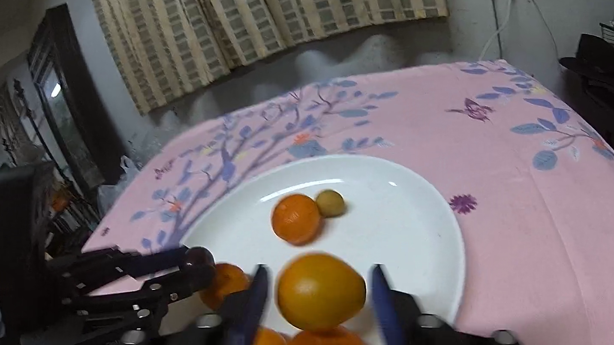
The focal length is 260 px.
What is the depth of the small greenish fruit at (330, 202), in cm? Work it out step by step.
Physical size ≈ 2.8 cm
Edges: (324, 190), (337, 217)
Apparent size = √((337 − 324)² + (217 − 190)²) = 30 px
Depth = focal length × physical size ÷ apparent size = 260 × 2.8 ÷ 30 = 24.3 cm
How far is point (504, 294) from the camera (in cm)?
14.1
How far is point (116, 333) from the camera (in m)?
0.08
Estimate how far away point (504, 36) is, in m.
0.65
